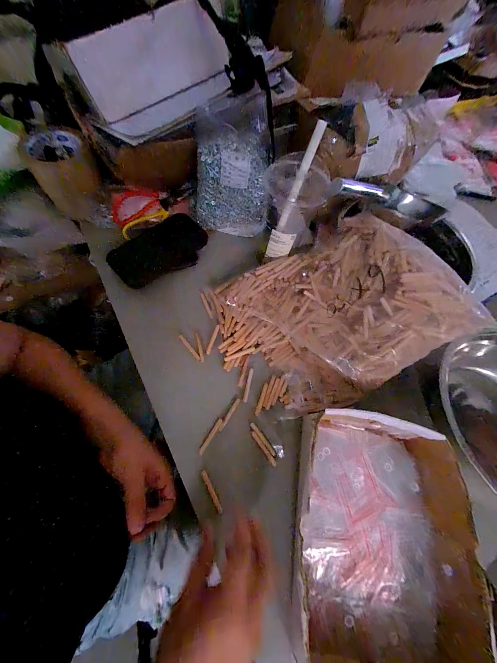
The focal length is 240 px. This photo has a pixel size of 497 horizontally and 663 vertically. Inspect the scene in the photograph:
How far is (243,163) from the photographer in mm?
365

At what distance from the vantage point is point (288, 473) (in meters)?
0.317

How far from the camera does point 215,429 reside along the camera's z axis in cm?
33.0

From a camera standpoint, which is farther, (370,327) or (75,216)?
(75,216)

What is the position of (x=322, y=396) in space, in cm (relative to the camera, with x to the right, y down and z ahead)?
(10.5, 9.2, 36.0)

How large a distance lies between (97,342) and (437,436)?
0.599 m

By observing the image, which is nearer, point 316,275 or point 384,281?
point 384,281

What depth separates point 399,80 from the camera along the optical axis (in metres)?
0.500

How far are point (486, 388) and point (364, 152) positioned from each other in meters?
0.421

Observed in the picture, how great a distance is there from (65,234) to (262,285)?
15.04 inches

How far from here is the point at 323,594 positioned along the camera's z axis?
0.276 m

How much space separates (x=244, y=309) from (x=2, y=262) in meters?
0.439

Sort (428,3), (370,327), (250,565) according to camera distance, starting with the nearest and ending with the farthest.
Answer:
(250,565) < (370,327) < (428,3)

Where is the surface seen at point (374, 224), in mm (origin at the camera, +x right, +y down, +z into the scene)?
(185, -160, 363)

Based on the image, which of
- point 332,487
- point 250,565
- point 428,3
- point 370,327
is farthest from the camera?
point 428,3

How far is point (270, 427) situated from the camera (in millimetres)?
341

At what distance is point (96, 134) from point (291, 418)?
52.1 centimetres

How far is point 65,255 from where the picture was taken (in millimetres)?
451

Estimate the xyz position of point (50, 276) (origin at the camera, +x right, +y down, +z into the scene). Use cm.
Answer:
(-38.7, -10.9, 45.2)

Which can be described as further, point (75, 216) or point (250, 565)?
point (75, 216)

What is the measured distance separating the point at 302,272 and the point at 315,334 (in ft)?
0.328

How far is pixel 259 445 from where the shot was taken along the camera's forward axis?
0.329 meters

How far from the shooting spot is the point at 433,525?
1.007 ft
